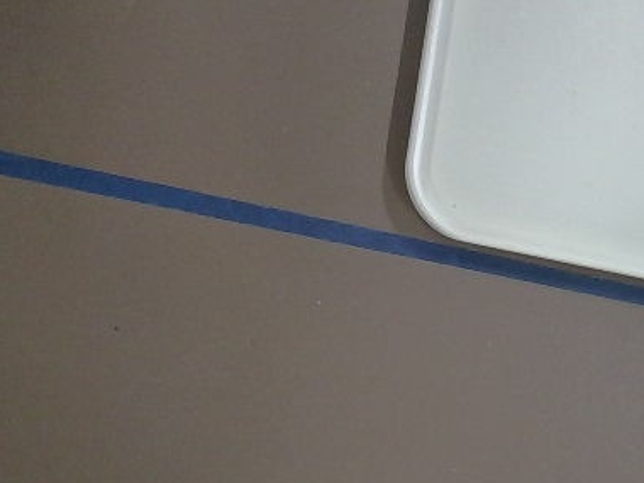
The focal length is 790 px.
Compute the norm of the vector from pixel (122, 119) to pixel (99, 7). Measure in cm.

4.9 cm

At what distance from the camera does pixel (122, 119) appear? Measure in cm.

35.4 cm

What is the depth value of pixel (4, 16)? Measure in cm.

34.8 cm

At what distance from the camera does pixel (43, 292) appear? Measure in cm.

33.9 cm

How far is pixel (136, 60) from where the picture was taken? Measure in cm.

35.8 cm

Give me the range from the camera to pixel (383, 182). Measure in cm.

37.8 cm

